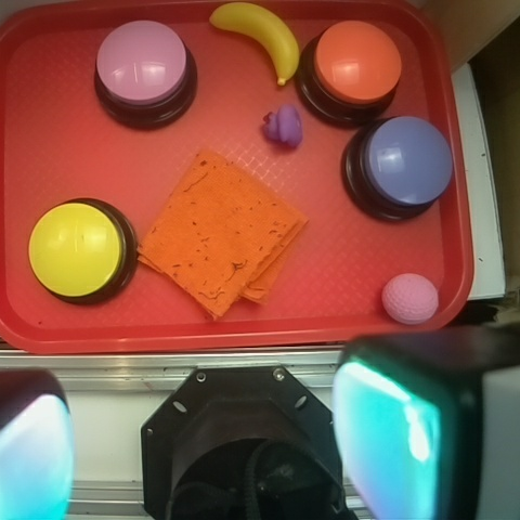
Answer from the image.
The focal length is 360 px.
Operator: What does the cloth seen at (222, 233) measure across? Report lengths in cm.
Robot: Probably around 10.9 centimeters.
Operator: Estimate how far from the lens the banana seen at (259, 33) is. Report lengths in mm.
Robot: The banana seen at (259, 33) sits about 304 millimeters away.
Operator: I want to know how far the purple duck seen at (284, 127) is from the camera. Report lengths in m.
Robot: Around 0.294 meters.
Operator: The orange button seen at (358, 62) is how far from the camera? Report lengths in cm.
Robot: It's about 27.6 centimeters away.
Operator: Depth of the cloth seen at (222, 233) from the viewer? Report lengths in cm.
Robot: That's 28.8 centimeters.
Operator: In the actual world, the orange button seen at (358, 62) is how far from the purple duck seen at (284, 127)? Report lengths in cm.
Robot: I get 7.7 centimeters.
